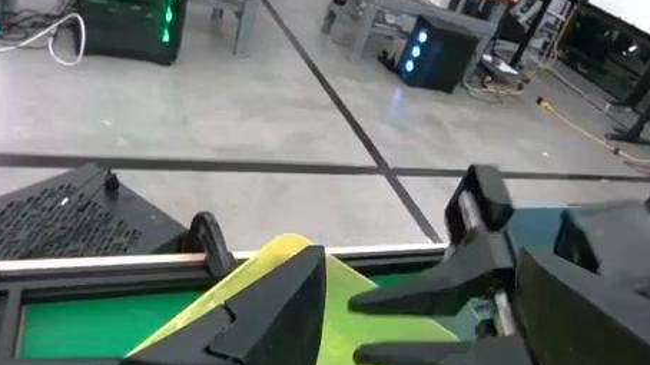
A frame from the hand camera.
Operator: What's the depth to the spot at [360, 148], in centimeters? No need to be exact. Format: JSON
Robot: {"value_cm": 241}
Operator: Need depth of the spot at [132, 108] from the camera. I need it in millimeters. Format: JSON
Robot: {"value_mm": 2128}
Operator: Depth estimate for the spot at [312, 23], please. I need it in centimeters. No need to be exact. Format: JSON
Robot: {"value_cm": 377}
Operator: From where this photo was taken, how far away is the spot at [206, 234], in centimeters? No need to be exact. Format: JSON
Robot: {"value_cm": 44}
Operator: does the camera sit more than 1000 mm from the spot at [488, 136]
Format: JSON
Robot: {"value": true}
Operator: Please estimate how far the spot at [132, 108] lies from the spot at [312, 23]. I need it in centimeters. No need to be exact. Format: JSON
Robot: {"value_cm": 203}
